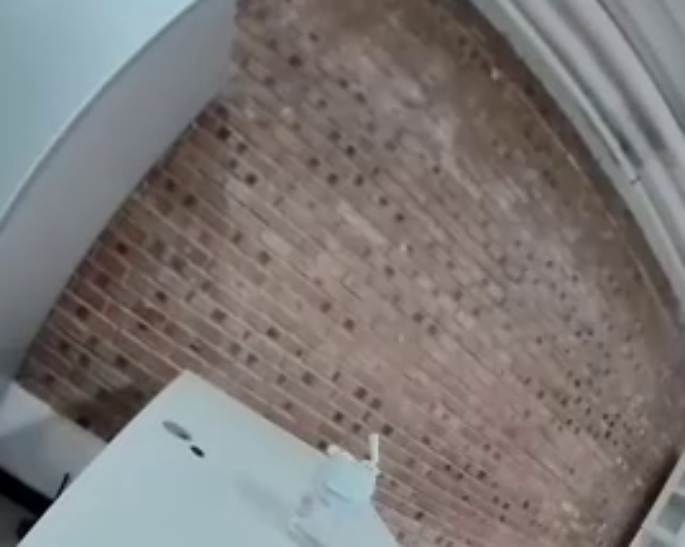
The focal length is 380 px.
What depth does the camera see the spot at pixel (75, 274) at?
Close to 1.20 m.
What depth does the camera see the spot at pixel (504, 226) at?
Close to 1.63 m.
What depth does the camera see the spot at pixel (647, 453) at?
Close to 1.91 m.
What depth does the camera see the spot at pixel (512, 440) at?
Close to 1.60 m.
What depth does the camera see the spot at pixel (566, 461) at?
Close to 1.69 m.
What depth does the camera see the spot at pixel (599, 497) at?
Close to 1.77 m.
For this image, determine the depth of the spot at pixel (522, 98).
Estimated at 1.70 m.
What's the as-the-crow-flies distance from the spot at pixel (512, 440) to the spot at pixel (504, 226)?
I'd say 1.00 m.
